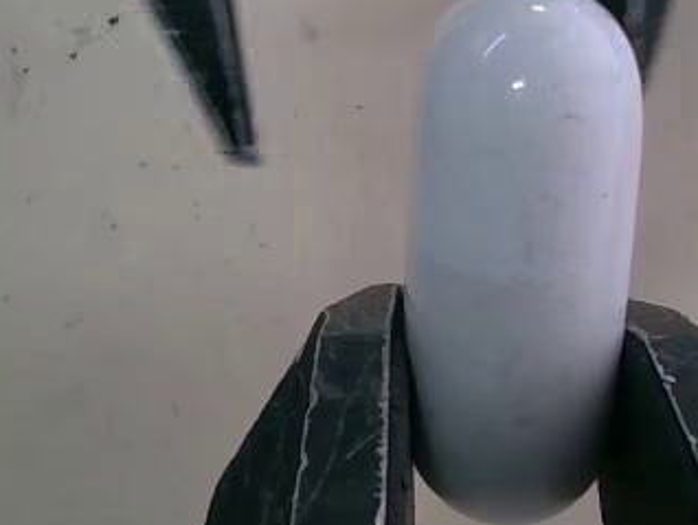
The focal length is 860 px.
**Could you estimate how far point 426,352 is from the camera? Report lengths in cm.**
Around 7.9 cm

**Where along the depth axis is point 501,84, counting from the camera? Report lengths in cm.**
Around 7.0 cm

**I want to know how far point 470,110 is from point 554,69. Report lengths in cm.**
Around 0.8 cm

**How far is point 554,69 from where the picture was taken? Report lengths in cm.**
Around 7.0 cm

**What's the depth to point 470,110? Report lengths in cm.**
Around 7.2 cm

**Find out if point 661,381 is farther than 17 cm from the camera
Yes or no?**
No

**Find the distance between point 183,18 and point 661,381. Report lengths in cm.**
Around 5.7 cm

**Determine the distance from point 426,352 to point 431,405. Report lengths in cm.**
Around 0.5 cm

